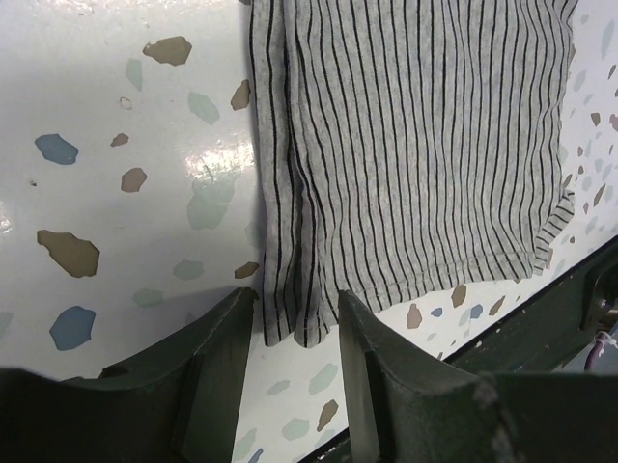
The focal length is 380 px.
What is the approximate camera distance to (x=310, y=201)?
0.151 metres

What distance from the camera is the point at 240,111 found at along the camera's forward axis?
12.8 centimetres

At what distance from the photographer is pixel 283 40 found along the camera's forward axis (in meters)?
0.128

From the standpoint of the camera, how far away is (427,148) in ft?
0.600

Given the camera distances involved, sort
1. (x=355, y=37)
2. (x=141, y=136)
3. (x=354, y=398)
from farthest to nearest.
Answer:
(x=355, y=37), (x=141, y=136), (x=354, y=398)

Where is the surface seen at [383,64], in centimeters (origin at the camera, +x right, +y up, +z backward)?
(2.8, 7.0, -15.3)

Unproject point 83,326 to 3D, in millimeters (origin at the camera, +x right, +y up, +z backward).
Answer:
(-77, -30, -123)

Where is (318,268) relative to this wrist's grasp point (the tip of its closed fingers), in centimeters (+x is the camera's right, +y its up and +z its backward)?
(0.9, 1.0, -1.5)

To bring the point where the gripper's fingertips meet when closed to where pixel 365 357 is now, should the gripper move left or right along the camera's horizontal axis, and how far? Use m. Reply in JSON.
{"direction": "right", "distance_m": 0.019}

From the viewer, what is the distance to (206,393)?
81mm

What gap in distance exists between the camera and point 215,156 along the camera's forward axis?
0.128 m

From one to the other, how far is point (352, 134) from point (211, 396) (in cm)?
11.4

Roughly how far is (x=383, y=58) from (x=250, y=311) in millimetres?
113

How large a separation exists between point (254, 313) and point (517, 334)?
25.0cm

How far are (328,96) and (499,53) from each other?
0.103m

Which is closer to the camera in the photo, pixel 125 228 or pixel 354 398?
pixel 354 398

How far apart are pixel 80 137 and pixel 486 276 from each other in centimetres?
23.4

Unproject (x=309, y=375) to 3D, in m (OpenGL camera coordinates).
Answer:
(-0.003, -0.072, -0.191)

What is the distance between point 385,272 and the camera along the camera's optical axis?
0.641ft

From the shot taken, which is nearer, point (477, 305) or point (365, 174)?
point (365, 174)

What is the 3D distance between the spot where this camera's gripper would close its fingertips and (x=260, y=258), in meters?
0.021

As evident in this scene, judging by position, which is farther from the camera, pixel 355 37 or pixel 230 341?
pixel 355 37

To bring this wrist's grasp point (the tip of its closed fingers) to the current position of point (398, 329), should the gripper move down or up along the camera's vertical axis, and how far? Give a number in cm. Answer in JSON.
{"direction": "down", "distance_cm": 3.1}

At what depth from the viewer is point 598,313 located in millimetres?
378

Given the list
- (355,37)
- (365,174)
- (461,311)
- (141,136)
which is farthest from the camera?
(461,311)

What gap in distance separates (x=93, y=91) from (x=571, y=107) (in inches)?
10.71

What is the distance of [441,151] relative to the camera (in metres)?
0.188
